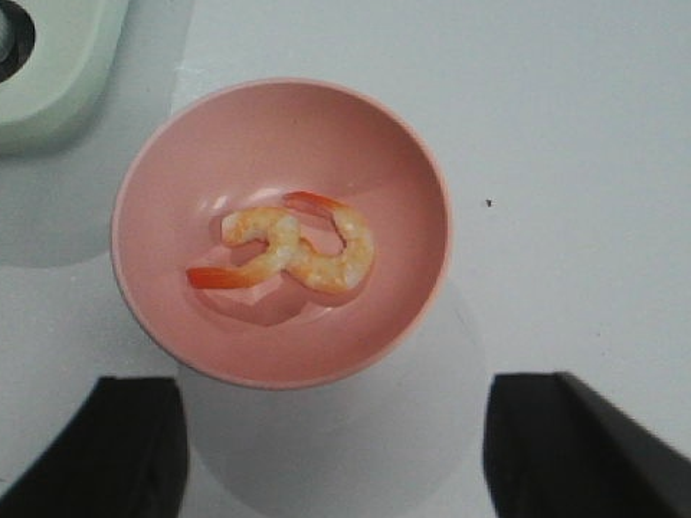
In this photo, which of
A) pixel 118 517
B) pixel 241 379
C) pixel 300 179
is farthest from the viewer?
pixel 300 179

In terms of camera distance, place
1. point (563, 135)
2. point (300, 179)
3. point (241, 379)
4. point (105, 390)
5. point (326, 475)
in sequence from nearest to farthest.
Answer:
point (105, 390) < point (241, 379) < point (326, 475) < point (300, 179) < point (563, 135)

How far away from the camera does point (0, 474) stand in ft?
0.979

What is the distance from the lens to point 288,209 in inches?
13.16

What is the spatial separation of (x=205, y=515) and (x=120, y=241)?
119 millimetres

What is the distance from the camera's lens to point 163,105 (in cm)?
36.8

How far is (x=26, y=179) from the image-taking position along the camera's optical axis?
0.350m

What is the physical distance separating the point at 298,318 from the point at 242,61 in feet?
0.497

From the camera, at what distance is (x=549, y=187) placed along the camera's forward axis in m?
0.357

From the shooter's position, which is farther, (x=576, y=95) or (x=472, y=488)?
(x=576, y=95)

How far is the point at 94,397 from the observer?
103 millimetres

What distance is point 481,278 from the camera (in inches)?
13.29

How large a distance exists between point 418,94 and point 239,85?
0.115 m

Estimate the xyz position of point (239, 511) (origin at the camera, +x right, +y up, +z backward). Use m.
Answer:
(-0.044, -0.104, -0.297)

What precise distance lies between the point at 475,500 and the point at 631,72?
23.7 cm

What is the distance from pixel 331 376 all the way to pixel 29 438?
0.471 ft

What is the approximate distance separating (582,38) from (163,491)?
36.5 centimetres

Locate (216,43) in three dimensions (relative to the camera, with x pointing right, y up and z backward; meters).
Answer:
(-0.071, 0.118, -0.383)

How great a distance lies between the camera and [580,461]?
9.4cm

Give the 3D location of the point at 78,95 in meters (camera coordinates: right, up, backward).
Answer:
(-0.119, 0.073, -0.310)

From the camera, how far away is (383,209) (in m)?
0.323

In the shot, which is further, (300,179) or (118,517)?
(300,179)

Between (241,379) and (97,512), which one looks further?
(241,379)
